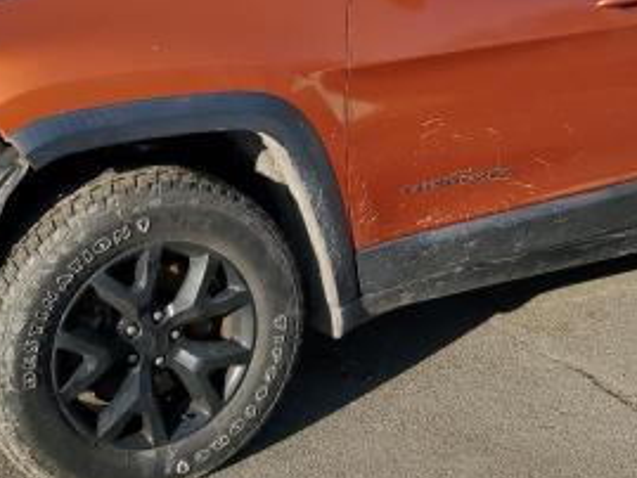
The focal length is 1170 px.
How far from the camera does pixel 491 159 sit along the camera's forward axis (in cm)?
342

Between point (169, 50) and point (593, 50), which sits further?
point (593, 50)

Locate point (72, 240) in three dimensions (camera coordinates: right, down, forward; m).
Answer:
(-0.60, 0.00, 2.89)

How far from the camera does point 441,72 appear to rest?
127 inches

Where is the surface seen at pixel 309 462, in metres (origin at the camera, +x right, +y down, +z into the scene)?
(-0.03, 0.62, 3.37)

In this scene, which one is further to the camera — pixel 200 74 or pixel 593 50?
pixel 593 50

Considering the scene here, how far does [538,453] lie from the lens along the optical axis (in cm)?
342

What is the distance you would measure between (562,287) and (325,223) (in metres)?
1.66

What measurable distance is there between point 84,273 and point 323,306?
0.74 meters

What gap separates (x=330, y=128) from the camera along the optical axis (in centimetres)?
312

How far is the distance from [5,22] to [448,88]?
121cm

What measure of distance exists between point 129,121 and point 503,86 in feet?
3.67

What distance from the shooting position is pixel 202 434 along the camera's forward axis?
126 inches

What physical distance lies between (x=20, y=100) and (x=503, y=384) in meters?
1.84

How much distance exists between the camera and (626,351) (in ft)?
13.3

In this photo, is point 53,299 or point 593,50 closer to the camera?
point 53,299

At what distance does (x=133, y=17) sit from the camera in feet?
9.56

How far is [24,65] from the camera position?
279 centimetres

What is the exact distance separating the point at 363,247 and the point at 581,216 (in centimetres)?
80

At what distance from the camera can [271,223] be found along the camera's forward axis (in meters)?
3.16

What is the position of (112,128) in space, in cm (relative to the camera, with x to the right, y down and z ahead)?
(-50, -27, 285)
